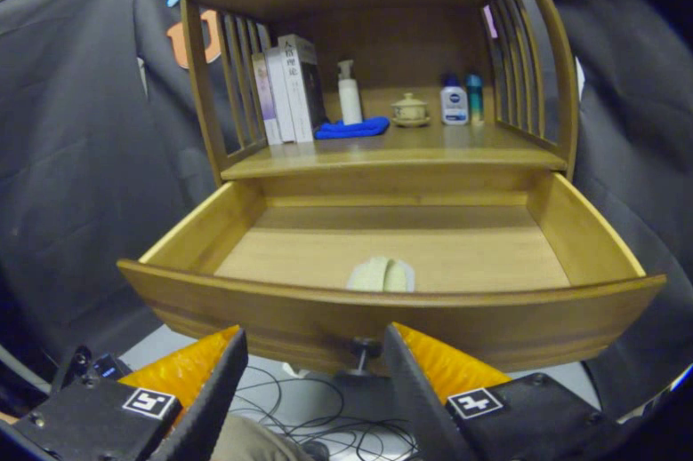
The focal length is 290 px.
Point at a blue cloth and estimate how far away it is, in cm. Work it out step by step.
Pixel: (353, 129)
Edges: (314, 132), (389, 125)
Size in the image = sqrt((389 - 314)^2 + (132 - 125)^2) = 75 px
Physical size: about 16.4 cm
Distance from the camera = focal length * physical size / size in the image = 290 * 16.4 / 75 = 63.4 cm
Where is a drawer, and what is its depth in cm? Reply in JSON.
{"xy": [393, 312], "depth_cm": 17.7}
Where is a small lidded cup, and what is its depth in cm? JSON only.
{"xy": [410, 110], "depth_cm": 57.5}
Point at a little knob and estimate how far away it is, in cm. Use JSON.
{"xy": [364, 352], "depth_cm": 20.2}
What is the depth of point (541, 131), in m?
0.357
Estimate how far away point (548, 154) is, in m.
0.327
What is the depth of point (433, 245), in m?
0.385
